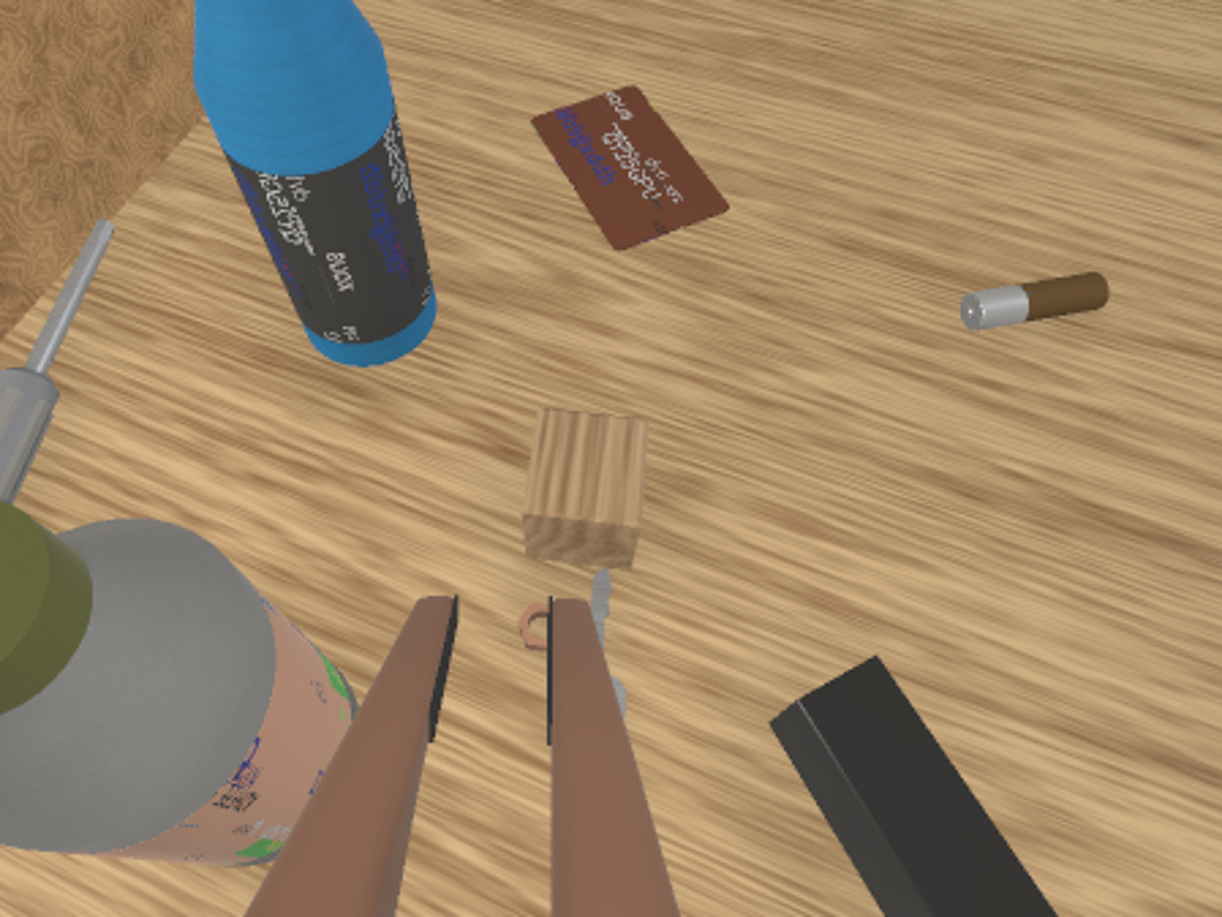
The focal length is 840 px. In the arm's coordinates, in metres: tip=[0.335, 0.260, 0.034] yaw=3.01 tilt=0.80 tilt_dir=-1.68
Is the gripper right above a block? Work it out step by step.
Block: at (586, 488)
Going straight down, the gripper lands at: (527, 724)
Error right in the image ≈ 0.017 m
Error up in the image ≈ 0.058 m
Image right, in the arm's axes = (cos(yaw), sin(yaw)) = (cos(3.01), sin(3.01)) = (-0.991, 0.131)
Image up, in the arm's axes = (-sin(yaw), cos(yaw)) = (-0.131, -0.991)
Move = error right × image right + error up × image up = 0.017 × (-0.991, 0.131) + 0.058 × (-0.131, -0.991) = (-0.024, -0.055) m
Goal = tip + move = (0.335, 0.260) + (-0.024, -0.055) = (0.311, 0.205) m
Length of the move = √((-0.024)² + (-0.055)²) = 0.060 m
Lined up (within 0.02 m)? 0.060 ≥ 0.02, so no
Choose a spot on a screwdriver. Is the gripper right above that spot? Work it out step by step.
Screwdriver: at (17, 401)
Going straight down, the gripper lands at: (527, 724)
Error right in the image ≈ -0.174 m
Error up in the image ≈ 0.097 m
Image right, in the arm's axes = (cos(yaw), sin(yaw)) = (cos(3.01), sin(3.01)) = (-0.991, 0.131)
Image up, in the arm's axes = (-sin(yaw), cos(yaw)) = (-0.131, -0.991)
Move = error right × image right + error up × image up = -0.174 × (-0.991, 0.131) + 0.097 × (-0.131, -0.991) = (0.160, -0.119) m
Goal = tip + move = (0.335, 0.260) + (0.160, -0.119) = (0.495, 0.141) m
Length of the move = √(0.160² + (-0.119)²) = 0.199 m
Lined up (within 0.02 m)? 0.199 ≥ 0.02, so no
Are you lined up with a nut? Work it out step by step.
Nut: at (526, 621)
Going straight down, the gripper lands at: (527, 724)
Error right in the image ≈ -0.001 m
Error up in the image ≈ 0.028 m
Image right, in the arm's axes = (cos(yaw), sin(yaw)) = (cos(3.01), sin(3.01)) = (-0.991, 0.131)
Image up, in the arm's axes = (-sin(yaw), cos(yaw)) = (-0.131, -0.991)
Move = error right × image right + error up × image up = -0.001 × (-0.991, 0.131) + 0.028 × (-0.131, -0.991) = (-0.003, -0.028) m
Goal = tip + move = (0.335, 0.260) + (-0.003, -0.028) = (0.332, 0.232) m
Length of the move = √((-0.003)² + (-0.028)²) = 0.028 m
Lined up (within 0.02 m)? 0.028 ≥ 0.02, so no
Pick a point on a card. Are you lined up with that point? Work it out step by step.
Card: at (627, 167)
Going straight down, the gripper lands at: (527, 724)
Error right in the image ≈ 0.037 m
Error up in the image ≈ 0.226 m
Image right, in the arm's axes = (cos(yaw), sin(yaw)) = (cos(3.01), sin(3.01)) = (-0.991, 0.131)
Image up, in the arm's axes = (-sin(yaw), cos(yaw)) = (-0.131, -0.991)
Move = error right × image right + error up × image up = 0.037 × (-0.991, 0.131) + 0.226 × (-0.131, -0.991) = (-0.066, -0.219) m
Goal = tip + move = (0.335, 0.260) + (-0.066, -0.219) = (0.269, 0.041) m
Length of the move = √((-0.066)² + (-0.219)²) = 0.229 m
Lined up (within 0.02 m)? 0.229 ≥ 0.02, so no
